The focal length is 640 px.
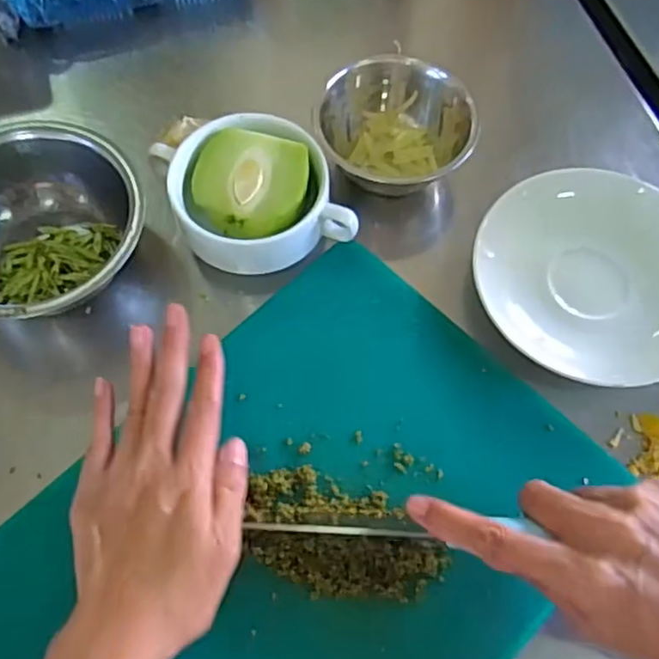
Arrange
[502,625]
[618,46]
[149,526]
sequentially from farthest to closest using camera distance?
[618,46] → [502,625] → [149,526]

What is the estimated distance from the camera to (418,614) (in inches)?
13.35

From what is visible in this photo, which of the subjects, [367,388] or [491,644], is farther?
[367,388]

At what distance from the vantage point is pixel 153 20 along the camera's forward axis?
1.927 ft

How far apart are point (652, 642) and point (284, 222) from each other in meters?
0.299

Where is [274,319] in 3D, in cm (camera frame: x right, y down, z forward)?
(-3.5, -0.4, 41.3)

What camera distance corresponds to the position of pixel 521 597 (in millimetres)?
341

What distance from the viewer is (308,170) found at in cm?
41.8

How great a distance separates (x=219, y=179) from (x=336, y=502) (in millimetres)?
220

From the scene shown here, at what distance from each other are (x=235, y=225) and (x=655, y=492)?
283 millimetres

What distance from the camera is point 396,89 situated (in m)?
0.438

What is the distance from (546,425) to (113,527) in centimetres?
25.4

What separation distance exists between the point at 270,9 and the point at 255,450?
0.452 m

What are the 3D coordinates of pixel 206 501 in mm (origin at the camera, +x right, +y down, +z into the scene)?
(-61, 88, 314)

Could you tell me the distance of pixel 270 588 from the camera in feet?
1.120

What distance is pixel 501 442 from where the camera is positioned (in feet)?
1.259

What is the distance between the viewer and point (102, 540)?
308 millimetres

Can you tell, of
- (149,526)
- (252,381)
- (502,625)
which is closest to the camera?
(149,526)

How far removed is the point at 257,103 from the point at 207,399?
43.3 cm

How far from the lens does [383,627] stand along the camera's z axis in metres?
0.337

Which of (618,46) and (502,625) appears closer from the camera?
(502,625)

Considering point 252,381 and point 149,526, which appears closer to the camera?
point 149,526

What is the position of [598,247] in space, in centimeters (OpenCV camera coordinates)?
(18.0, -5.2, 43.2)
